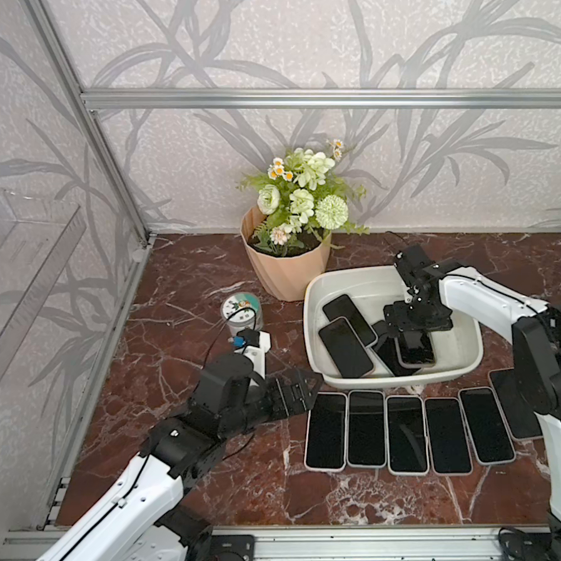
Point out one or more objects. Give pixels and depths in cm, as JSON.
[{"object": "small phone pink case", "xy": [423, 359], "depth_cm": 94.9}, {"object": "phone pink case in box", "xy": [443, 419], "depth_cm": 89.6}, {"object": "large phone grey case", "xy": [484, 419], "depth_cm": 89.6}, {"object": "phone with cream case", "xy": [403, 409], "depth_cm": 92.9}, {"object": "large phone pink case", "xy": [349, 358], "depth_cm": 96.6}, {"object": "dark phone back of box", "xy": [343, 306], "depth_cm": 107.4}]
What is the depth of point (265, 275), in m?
0.994
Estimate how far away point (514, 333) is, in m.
0.583
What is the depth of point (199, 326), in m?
1.048
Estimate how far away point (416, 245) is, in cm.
85.8
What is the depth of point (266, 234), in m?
0.974
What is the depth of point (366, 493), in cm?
81.8
